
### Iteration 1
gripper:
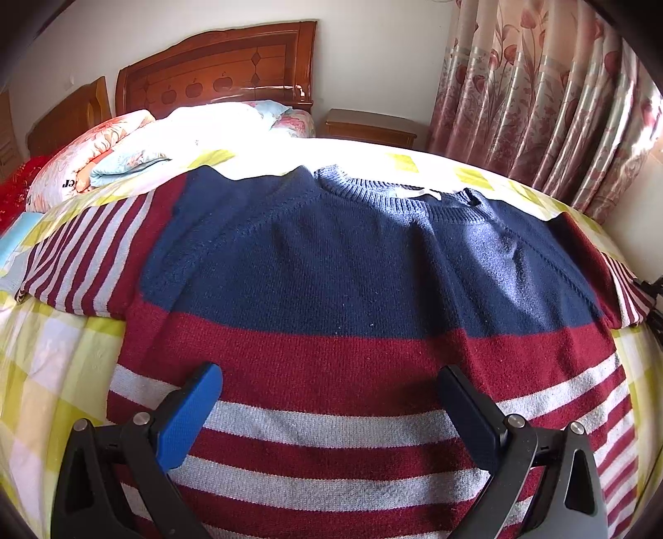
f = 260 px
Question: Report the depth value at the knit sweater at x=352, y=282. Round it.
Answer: 14cm

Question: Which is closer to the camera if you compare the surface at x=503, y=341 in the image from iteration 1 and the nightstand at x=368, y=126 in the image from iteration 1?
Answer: The surface at x=503, y=341 in the image from iteration 1

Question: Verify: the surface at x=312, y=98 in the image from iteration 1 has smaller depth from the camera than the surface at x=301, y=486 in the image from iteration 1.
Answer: No


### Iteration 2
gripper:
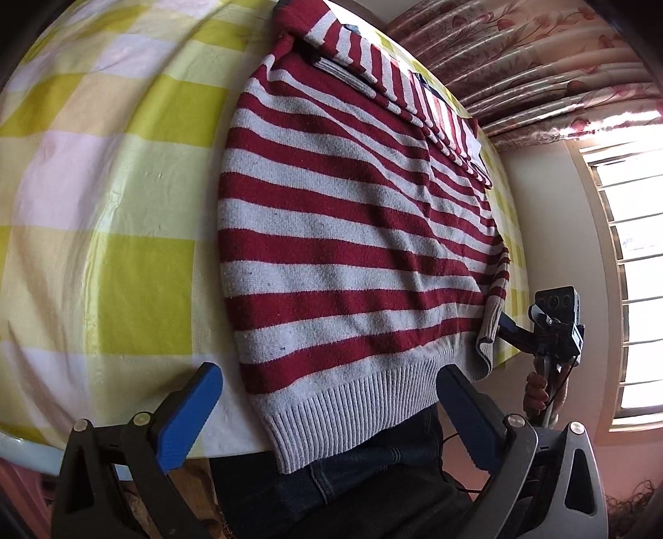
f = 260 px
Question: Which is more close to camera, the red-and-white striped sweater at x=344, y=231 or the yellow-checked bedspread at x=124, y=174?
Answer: The yellow-checked bedspread

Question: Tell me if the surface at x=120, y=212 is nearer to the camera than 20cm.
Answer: Yes


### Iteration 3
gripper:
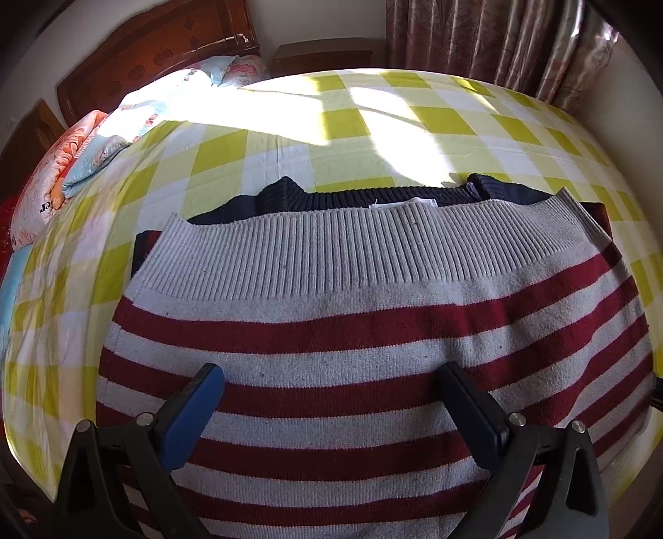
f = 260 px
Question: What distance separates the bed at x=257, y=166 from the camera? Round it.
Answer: 19cm

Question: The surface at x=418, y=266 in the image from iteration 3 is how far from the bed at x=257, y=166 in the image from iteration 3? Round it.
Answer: 15cm

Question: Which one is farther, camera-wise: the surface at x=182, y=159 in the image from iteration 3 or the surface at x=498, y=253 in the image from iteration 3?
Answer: The surface at x=182, y=159 in the image from iteration 3

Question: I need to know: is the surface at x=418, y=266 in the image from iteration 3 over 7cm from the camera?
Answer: Yes

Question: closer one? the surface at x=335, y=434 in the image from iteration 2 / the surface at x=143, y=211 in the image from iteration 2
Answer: The surface at x=143, y=211 in the image from iteration 2

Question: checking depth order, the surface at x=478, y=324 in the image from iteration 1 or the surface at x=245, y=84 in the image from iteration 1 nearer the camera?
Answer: The surface at x=478, y=324 in the image from iteration 1

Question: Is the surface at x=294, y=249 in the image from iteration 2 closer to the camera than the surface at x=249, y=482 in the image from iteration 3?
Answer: No

